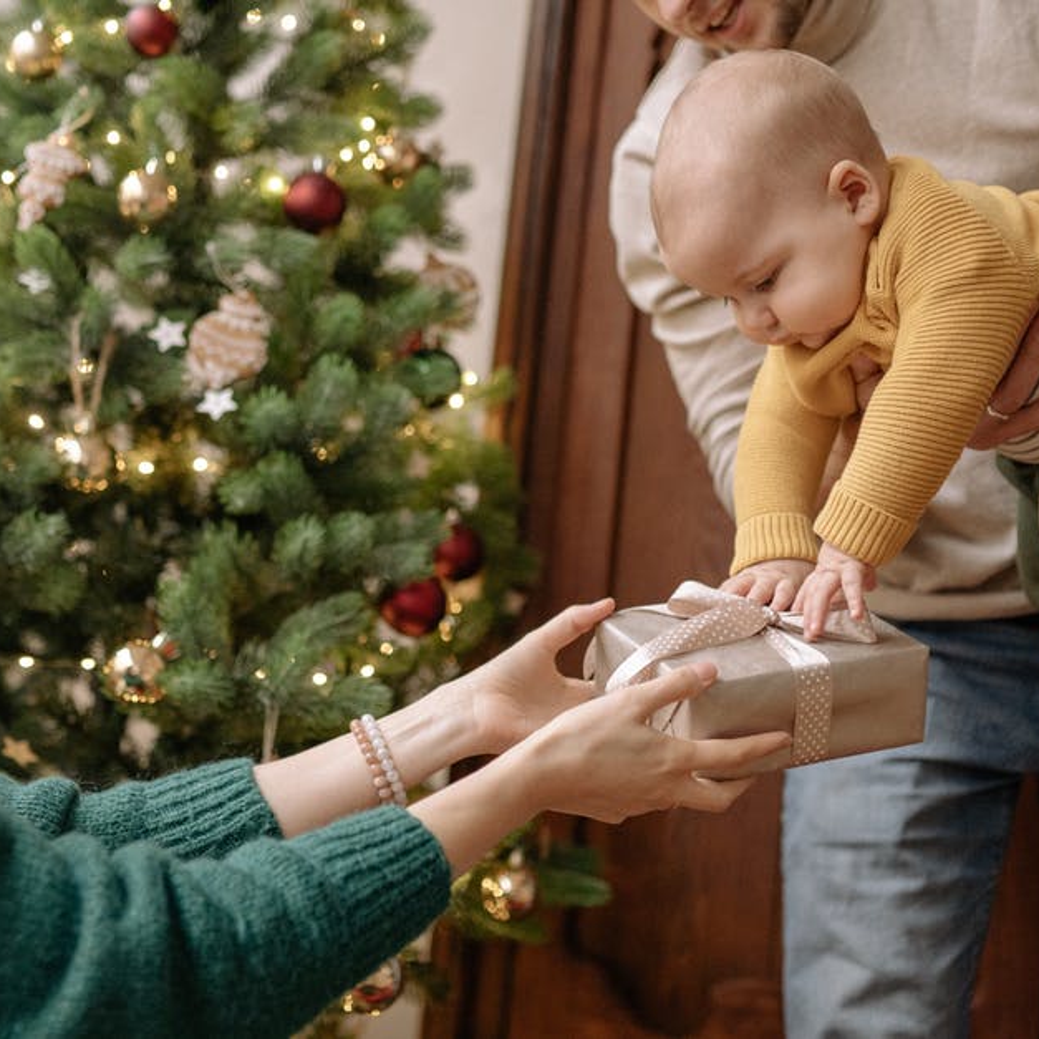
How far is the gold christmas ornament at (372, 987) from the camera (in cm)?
199.1
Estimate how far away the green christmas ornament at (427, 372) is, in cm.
206.2
